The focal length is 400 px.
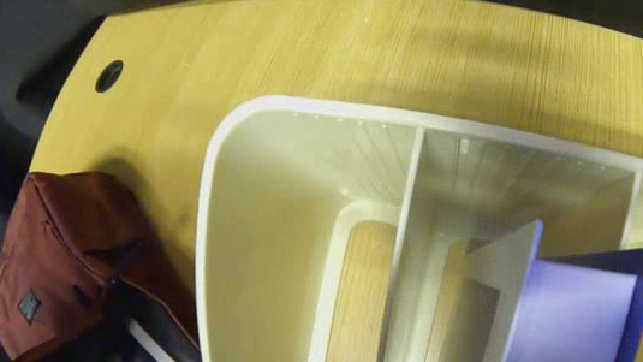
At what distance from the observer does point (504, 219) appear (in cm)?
22.6

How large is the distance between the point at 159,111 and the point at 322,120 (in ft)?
1.118

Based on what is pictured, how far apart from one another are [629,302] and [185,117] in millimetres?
416

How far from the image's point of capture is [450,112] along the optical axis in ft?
1.023

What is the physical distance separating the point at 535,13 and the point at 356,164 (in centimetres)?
28.0

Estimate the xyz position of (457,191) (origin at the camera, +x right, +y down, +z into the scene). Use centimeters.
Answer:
(6.9, 0.6, 19.1)

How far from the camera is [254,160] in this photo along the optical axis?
17.4 cm

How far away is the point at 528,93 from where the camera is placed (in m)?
0.295

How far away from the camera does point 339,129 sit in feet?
0.491

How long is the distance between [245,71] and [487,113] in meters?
0.243

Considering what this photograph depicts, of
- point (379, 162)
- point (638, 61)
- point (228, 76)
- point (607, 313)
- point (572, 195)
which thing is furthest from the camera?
point (228, 76)

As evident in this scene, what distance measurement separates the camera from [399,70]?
1.104 feet

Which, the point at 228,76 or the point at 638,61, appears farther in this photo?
the point at 228,76

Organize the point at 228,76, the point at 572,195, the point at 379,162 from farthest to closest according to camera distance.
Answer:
the point at 228,76
the point at 379,162
the point at 572,195

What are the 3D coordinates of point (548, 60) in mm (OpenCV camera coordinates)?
(195, -132, 296)

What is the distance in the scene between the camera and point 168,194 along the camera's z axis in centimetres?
38.3

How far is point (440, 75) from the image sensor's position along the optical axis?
323 mm

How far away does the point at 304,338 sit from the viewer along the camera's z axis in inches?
11.15

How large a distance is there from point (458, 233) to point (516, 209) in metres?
0.075

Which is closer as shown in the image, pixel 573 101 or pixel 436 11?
pixel 573 101

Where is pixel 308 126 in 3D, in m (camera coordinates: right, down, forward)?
(-0.006, -0.024, 0.153)

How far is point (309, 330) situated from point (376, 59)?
27.1 centimetres
